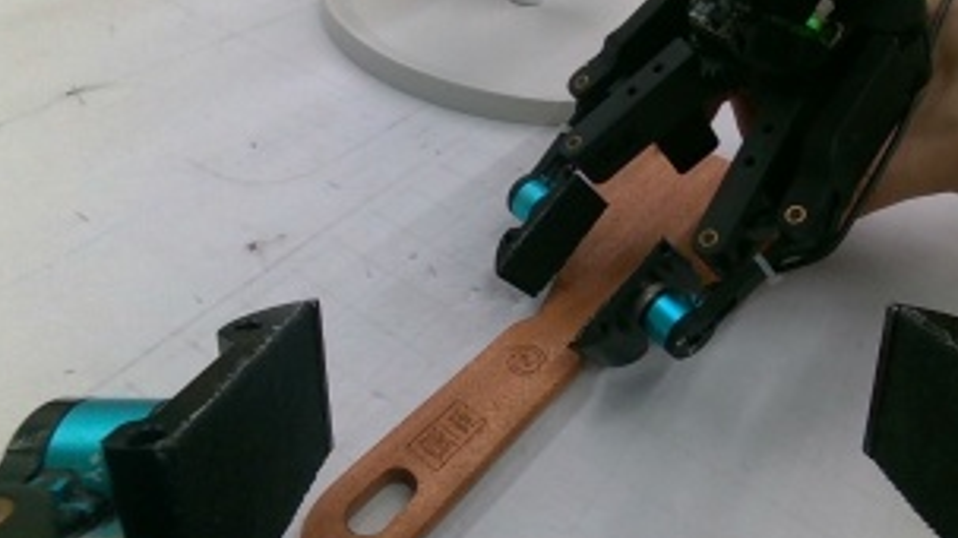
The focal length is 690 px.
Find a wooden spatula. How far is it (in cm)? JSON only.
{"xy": [444, 444], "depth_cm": 17.9}
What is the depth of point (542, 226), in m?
0.214
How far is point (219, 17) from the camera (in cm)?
32.6
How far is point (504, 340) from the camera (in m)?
0.205
